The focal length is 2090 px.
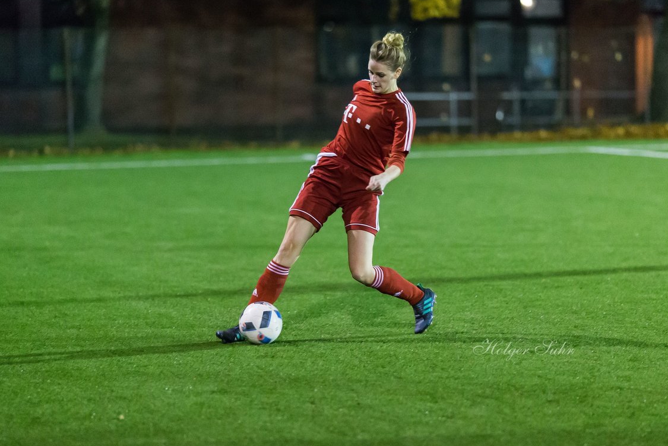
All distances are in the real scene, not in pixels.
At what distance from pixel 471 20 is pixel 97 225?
38860 millimetres

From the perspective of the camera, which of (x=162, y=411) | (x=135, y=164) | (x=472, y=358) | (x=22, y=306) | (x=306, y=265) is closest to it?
(x=162, y=411)

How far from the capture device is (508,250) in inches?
706

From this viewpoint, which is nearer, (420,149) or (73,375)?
(73,375)

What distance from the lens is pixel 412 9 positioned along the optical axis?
186ft

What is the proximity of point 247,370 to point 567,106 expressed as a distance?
45.8m

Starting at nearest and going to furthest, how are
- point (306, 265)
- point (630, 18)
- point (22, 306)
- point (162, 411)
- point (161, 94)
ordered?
point (162, 411) < point (22, 306) < point (306, 265) < point (161, 94) < point (630, 18)

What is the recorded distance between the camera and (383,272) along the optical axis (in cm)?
1206

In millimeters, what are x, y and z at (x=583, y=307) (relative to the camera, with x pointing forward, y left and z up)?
(13314, -1591, -541)

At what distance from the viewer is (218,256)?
17671 mm

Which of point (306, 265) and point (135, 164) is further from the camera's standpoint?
point (135, 164)

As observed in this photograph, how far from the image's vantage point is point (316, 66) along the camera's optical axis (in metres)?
56.7

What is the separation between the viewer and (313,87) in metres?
55.3

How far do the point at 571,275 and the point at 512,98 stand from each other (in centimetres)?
3943

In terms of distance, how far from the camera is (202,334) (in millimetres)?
12133

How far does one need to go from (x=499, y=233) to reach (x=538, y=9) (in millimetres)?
40988

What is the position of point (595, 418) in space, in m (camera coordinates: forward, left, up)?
(8.84, -1.10, -0.83)

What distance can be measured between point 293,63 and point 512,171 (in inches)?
948

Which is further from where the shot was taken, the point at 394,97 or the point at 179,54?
the point at 179,54

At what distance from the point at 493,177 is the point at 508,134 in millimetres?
20145

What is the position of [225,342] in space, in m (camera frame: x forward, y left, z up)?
(11.69, 0.60, -0.67)

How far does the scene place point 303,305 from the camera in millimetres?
13735

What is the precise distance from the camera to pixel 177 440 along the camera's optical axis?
8422mm
